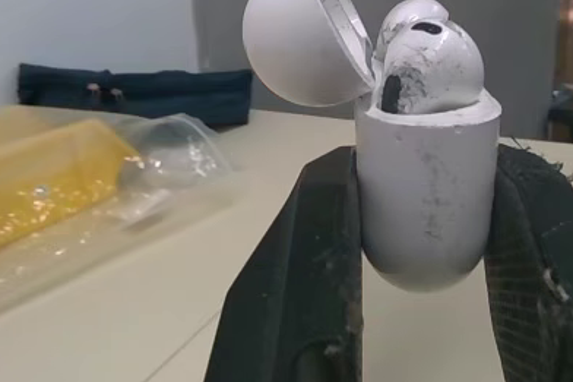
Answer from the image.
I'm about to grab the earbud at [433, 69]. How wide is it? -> 13 mm
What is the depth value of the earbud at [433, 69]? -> 74 mm
